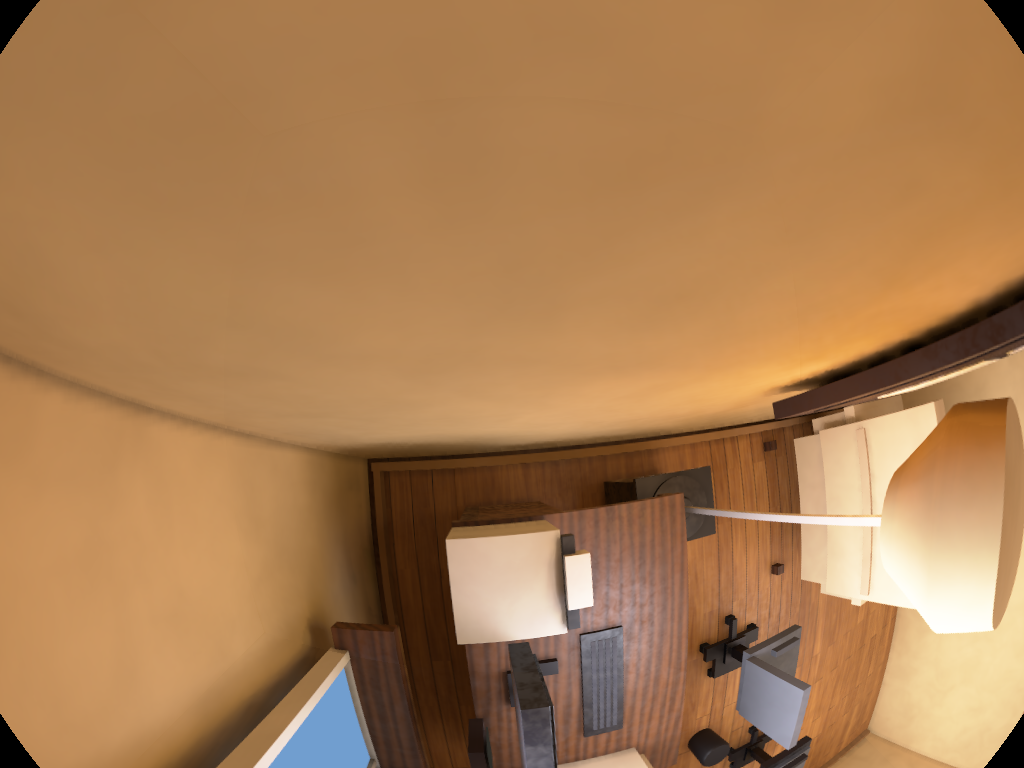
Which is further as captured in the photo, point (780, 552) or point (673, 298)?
point (780, 552)

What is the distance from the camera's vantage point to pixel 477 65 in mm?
92

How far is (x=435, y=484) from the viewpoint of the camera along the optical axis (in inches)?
80.06

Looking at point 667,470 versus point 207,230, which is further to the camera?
point 667,470

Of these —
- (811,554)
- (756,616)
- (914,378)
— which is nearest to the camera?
(914,378)

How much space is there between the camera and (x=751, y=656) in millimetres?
1371

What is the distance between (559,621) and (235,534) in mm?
984

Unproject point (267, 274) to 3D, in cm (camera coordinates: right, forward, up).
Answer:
(-15.9, 19.4, 7.1)

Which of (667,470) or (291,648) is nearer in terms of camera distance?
(291,648)

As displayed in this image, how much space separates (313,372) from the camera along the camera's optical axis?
1.307ft

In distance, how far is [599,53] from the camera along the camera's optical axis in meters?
0.087

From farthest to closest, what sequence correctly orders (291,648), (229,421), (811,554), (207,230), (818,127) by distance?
(811,554)
(291,648)
(229,421)
(207,230)
(818,127)

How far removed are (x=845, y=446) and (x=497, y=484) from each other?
207.5cm

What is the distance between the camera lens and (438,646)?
5.844ft

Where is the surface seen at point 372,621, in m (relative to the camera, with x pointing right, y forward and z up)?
(-0.764, 1.617, -1.301)

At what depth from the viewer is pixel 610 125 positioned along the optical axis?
12.1 centimetres

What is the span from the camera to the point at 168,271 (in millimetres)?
158

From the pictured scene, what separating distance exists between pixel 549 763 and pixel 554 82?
3.871 feet

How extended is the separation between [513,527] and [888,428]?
6.303ft

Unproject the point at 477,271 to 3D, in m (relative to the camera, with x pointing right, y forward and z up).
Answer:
(-0.023, 0.232, 0.074)

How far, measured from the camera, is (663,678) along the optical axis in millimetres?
1159

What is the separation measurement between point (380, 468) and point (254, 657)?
1.348 metres

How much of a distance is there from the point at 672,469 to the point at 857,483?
1.209 m
